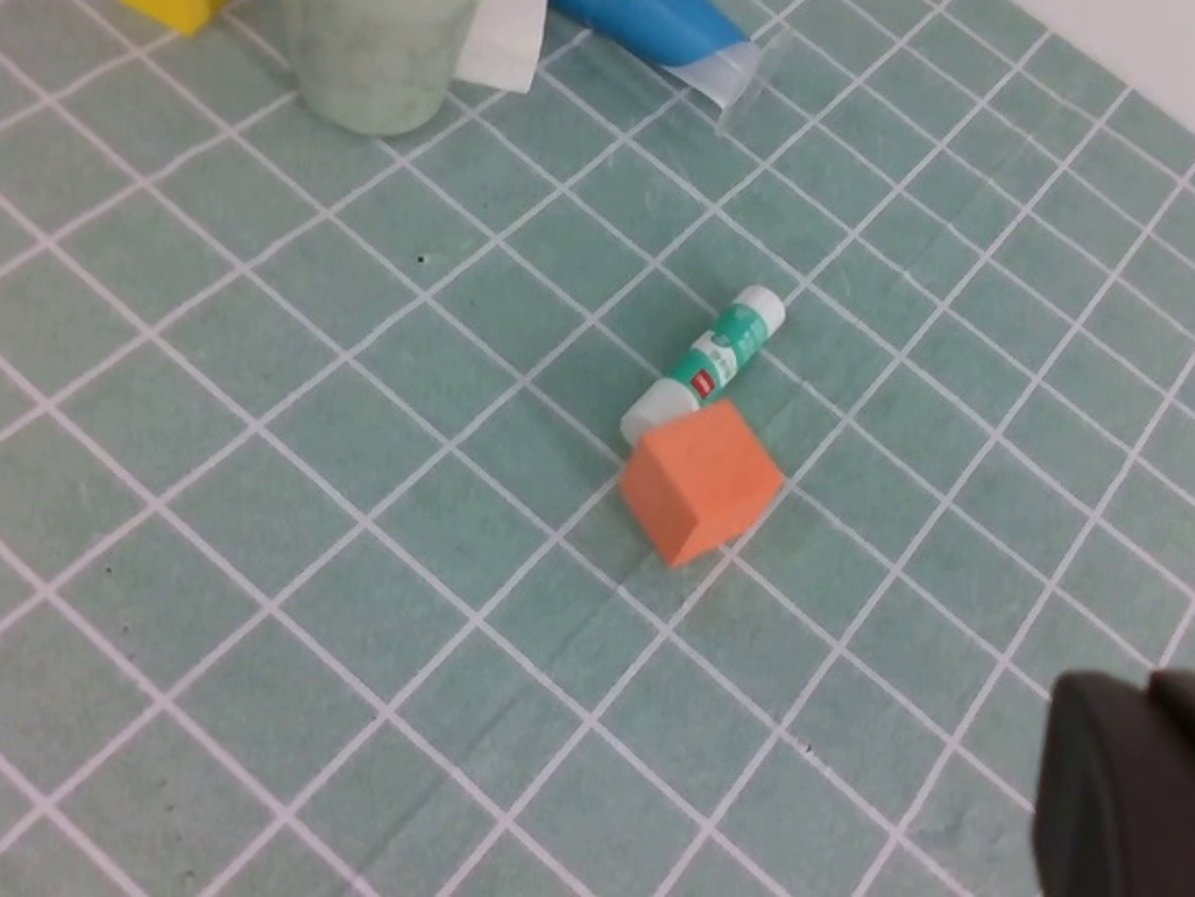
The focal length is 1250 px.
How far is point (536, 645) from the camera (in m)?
0.40
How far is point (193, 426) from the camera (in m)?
0.41
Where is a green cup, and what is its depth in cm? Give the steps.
Location: (375, 48)
Edge pixels: (285, 11), (461, 49)
Apparent span = √((461 − 285)² + (49 − 11)²) = 180 px
Actual span ≈ 6.3 cm
Depth = focal length × actual span / apparent span = 1250 × 6.3 / 180 = 43.8 cm
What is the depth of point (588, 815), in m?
0.38
